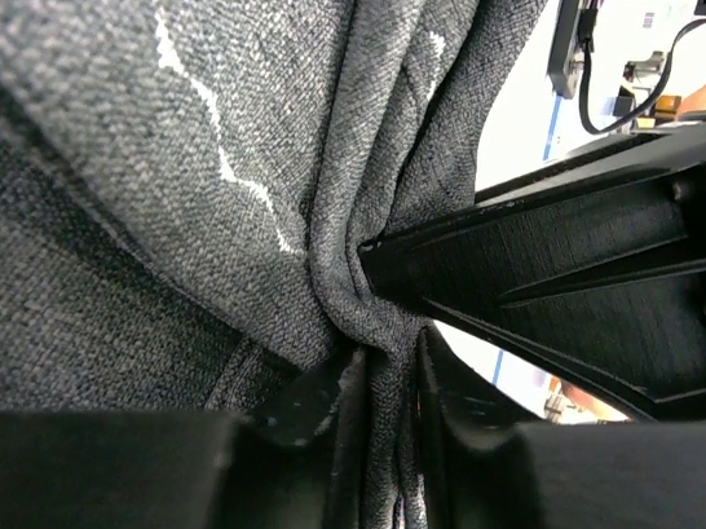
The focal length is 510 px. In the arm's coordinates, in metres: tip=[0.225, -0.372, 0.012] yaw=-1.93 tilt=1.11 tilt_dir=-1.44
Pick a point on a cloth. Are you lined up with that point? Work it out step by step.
Cloth: at (207, 119)
Where the gripper would land, going straight down: (388, 325)
Error right in the image ~ -0.056 m
Error up in the image ~ 0.068 m
Image right, in the arm's axes = (cos(yaw), sin(yaw)) = (cos(-1.93), sin(-1.93)) = (-0.352, -0.936)
Image up, in the arm's axes = (-sin(yaw), cos(yaw)) = (0.936, -0.352)
Move = error right * image right + error up * image up = -0.056 * (-0.352, -0.936) + 0.068 * (0.936, -0.352) = (0.083, 0.028) m
Target = tip + move = (0.225, -0.372) + (0.083, 0.028) = (0.308, -0.344) m
Length of the move = sqrt(0.083**2 + 0.028**2) = 0.088 m
Lined up (within 0.02 m)? 0.088 >= 0.02, so no
